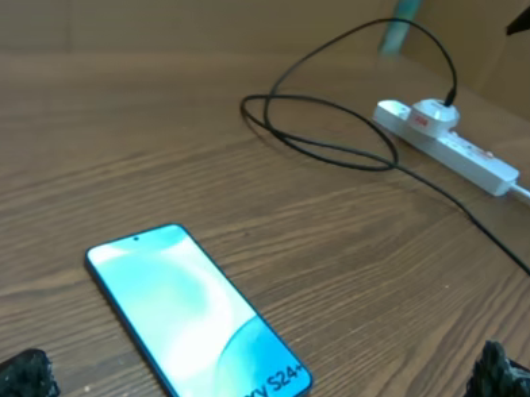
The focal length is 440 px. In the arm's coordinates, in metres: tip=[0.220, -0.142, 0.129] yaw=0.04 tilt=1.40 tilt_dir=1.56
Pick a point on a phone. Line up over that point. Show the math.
Phone: pixel (199, 332)
Spot straight below the gripper: below the picture
Gap right in the picture ≈ -0.007 m
Gap up in the picture ≈ 0.115 m
Picture right, in the arm's axes = (cos(yaw), sin(yaw)) = (cos(0.04), sin(0.04)) = (0.999, 0.040)
Picture up, in the arm's axes = (-sin(yaw), cos(yaw)) = (-0.040, 0.999)
Move = gap right × picture right + gap up × picture up = -0.007 × (0.999, 0.040) + 0.115 × (-0.040, 0.999) = (-0.012, 0.115) m
New position = tip + move = (0.220, -0.142) + (-0.012, 0.115) = (0.208, -0.027) m
Length of the move = √((-0.012)² + 0.115²) = 0.116 m
Lined up to begin with (within 0.02 m)? 0.116 ≥ 0.02, so no
